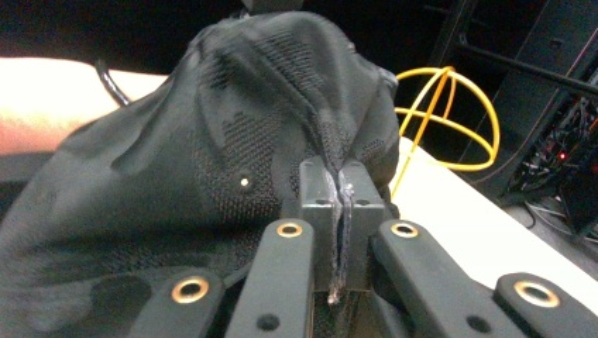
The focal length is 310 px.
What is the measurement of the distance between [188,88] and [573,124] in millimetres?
2207

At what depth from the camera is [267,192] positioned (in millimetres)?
124

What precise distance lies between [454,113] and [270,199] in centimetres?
166.0

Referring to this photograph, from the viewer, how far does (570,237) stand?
5.294ft

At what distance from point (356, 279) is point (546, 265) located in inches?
22.31

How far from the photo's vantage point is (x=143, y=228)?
0.117 metres

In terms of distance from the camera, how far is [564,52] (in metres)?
1.231

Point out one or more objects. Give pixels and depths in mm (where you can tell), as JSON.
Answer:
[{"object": "forearm", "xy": [43, 106]}, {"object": "cloth", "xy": [233, 134], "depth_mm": 122}]

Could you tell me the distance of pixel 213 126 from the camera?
119mm

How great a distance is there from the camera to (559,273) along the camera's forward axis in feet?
1.563

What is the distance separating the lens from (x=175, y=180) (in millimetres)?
116

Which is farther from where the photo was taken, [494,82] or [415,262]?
[494,82]

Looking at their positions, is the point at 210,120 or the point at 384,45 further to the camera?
the point at 384,45

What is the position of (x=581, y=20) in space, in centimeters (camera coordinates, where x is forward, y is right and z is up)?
(118.2, 109.9, 57.8)

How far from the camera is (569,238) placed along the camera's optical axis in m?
1.606

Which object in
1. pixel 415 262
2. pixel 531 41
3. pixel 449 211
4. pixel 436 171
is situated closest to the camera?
pixel 415 262

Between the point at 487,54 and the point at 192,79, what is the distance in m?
1.445

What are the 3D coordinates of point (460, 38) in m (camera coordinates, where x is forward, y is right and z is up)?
(1.385, 0.742, 0.598)
